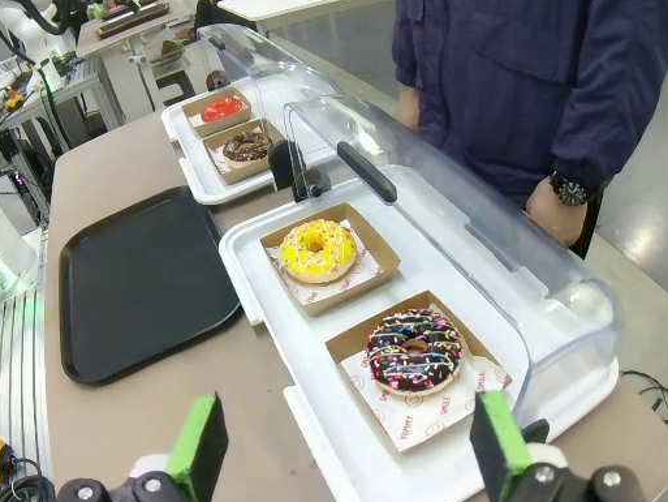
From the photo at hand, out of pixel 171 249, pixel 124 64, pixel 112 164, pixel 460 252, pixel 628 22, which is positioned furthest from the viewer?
pixel 124 64

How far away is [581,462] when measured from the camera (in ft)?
1.190

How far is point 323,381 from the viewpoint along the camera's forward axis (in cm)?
47.4

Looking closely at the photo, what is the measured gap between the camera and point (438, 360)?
430mm

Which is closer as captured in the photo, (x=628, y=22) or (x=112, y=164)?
(x=628, y=22)

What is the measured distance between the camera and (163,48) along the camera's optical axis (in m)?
2.003

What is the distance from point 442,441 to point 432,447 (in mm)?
11

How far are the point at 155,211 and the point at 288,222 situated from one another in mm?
299

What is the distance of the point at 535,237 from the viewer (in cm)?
38.6

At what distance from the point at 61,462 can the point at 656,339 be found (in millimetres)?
1617

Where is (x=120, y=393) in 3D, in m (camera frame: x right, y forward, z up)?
(-0.262, 0.527, -0.174)

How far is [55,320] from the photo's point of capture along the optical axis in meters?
0.660

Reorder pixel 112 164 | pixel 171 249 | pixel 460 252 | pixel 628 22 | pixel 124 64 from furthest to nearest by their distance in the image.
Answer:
pixel 124 64
pixel 112 164
pixel 171 249
pixel 460 252
pixel 628 22

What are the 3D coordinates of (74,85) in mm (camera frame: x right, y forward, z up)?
(-979, 1547, 635)

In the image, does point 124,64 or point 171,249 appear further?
point 124,64

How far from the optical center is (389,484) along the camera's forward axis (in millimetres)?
377

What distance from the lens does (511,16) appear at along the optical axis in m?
0.515

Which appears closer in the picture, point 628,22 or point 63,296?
point 628,22

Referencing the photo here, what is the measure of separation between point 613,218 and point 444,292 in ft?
5.373

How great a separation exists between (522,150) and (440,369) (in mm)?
348

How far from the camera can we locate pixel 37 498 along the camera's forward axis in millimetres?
546

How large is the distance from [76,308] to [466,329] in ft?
1.908

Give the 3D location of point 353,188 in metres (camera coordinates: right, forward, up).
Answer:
(0.029, 0.698, 0.092)
